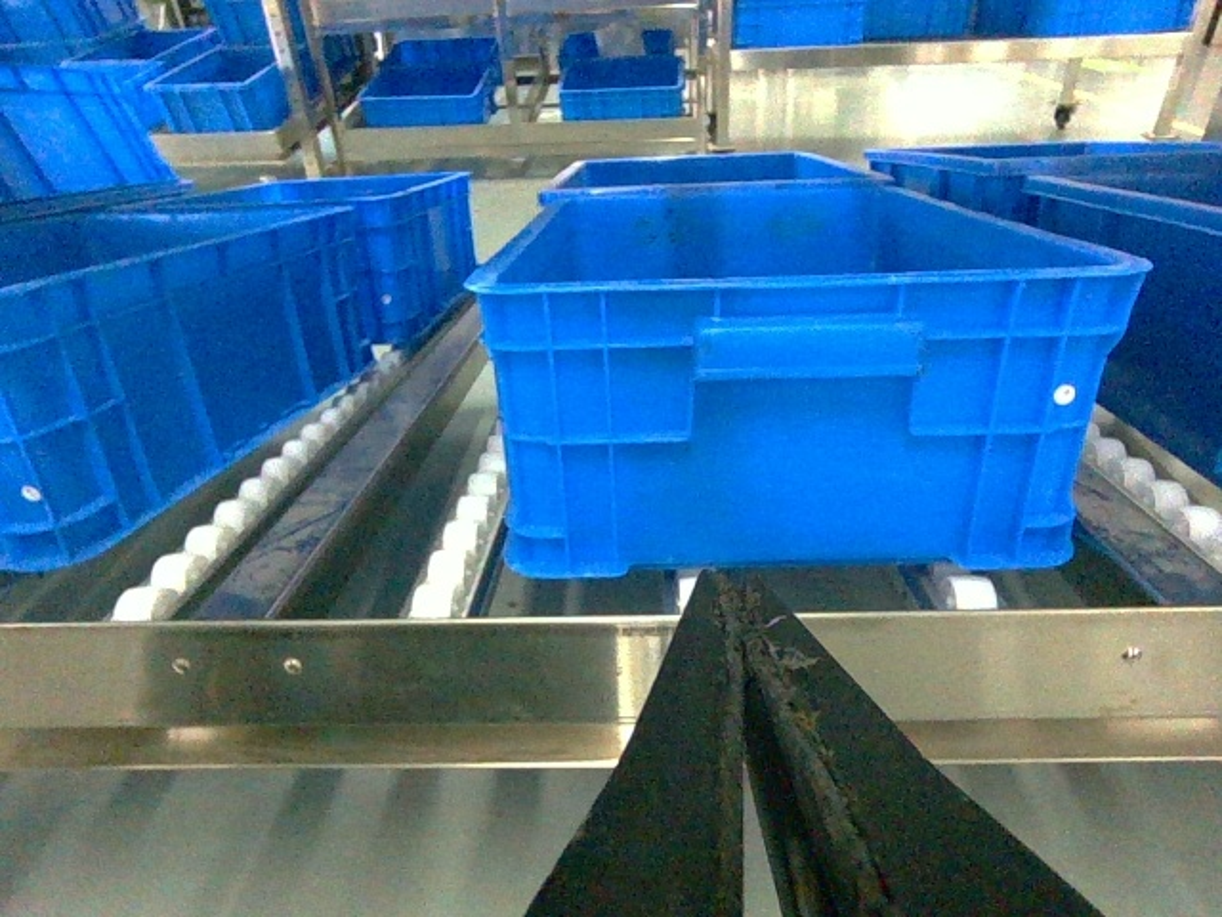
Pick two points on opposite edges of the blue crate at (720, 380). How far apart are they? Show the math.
Actual size: about 29.3 cm
Endpoints: (499, 385), (1100, 372)
Size in pixels = sqrt((1100 - 499)^2 + (385 - 372)^2) = 601 px
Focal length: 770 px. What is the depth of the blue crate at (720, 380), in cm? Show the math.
Depth = focal length * actual size / size in pixels = 770 * 29.3 / 601 = 37.5 cm
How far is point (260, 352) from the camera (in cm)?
61.5
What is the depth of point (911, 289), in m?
0.346
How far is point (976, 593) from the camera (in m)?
0.407
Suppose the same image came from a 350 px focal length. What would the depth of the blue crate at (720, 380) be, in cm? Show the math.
Depth = focal length * actual size / size in pixels = 350 * 29.3 / 601 = 17.1 cm
